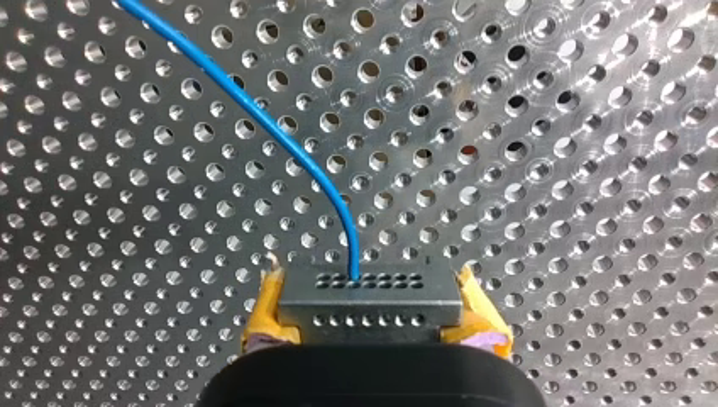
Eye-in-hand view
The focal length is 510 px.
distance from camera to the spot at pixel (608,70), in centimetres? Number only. 20.3
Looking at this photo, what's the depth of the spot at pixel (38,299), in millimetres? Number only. 304
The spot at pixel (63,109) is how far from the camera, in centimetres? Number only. 24.1
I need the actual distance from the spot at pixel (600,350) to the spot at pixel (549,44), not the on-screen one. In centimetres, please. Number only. 16.0
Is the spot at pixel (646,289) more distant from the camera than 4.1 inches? yep
